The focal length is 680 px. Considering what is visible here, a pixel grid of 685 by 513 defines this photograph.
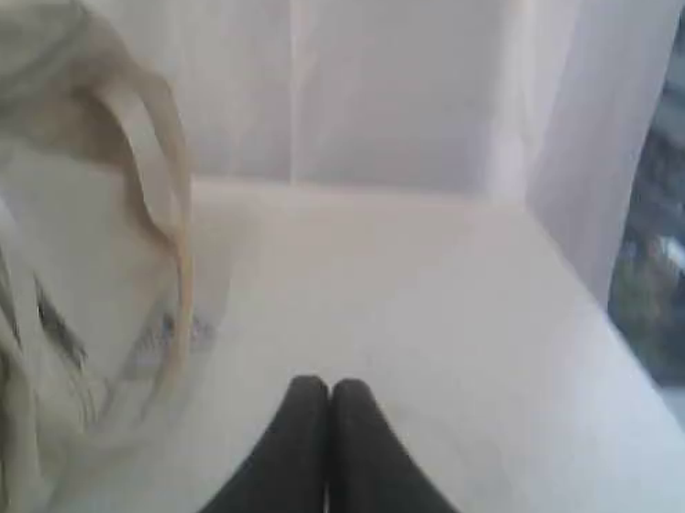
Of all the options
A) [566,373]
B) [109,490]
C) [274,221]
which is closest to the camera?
[109,490]

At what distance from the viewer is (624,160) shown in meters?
0.796

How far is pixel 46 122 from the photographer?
326 mm

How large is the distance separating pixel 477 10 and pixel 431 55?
0.065 metres

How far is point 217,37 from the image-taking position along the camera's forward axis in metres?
0.726

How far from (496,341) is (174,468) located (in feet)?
0.818

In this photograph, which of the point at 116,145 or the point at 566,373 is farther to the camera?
the point at 566,373

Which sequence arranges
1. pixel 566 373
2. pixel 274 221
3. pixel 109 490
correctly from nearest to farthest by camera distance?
pixel 109 490 < pixel 566 373 < pixel 274 221

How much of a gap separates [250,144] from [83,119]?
17.37 inches

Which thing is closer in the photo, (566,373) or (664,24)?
(566,373)

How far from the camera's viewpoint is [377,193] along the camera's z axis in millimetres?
728

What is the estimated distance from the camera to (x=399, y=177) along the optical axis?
2.668 ft

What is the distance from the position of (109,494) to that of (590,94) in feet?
2.109

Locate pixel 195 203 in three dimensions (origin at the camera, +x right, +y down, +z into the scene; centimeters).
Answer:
(-14.5, -5.2, 66.8)

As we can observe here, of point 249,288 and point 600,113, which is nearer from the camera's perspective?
point 249,288

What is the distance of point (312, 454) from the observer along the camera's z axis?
0.090 meters

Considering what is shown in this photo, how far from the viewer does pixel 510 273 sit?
0.597 m

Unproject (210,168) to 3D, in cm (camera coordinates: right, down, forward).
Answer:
(-15.5, -10.3, 79.5)

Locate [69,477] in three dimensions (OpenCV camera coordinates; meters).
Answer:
(-0.141, 0.115, 0.354)

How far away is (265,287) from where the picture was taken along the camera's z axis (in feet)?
1.775

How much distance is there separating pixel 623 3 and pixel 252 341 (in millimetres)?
532

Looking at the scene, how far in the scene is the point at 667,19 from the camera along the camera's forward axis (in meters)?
0.720
